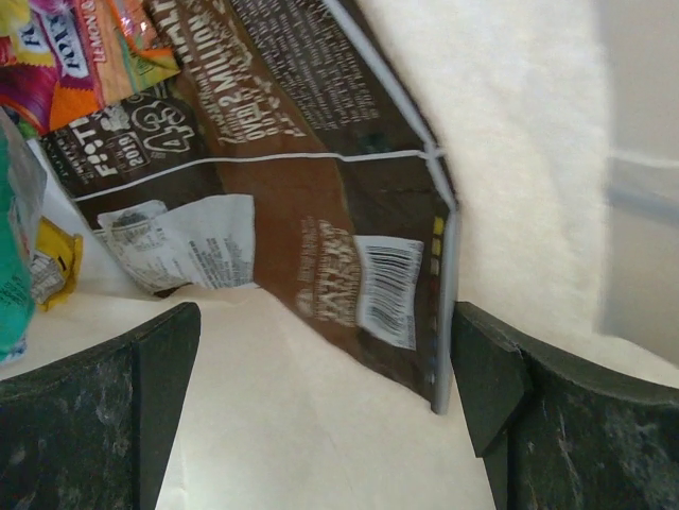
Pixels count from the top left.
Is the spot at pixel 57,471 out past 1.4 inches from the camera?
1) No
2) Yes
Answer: 2) Yes
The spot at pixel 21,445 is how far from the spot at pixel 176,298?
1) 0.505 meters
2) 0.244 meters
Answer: 2) 0.244 meters
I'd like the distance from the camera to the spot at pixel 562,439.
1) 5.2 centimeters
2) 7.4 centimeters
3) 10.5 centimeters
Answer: 2) 7.4 centimeters
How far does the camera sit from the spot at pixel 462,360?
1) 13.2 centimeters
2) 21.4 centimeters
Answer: 1) 13.2 centimeters
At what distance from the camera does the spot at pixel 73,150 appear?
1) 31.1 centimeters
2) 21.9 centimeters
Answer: 2) 21.9 centimeters
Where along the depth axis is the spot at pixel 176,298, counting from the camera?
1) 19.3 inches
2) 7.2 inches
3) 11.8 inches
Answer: 3) 11.8 inches
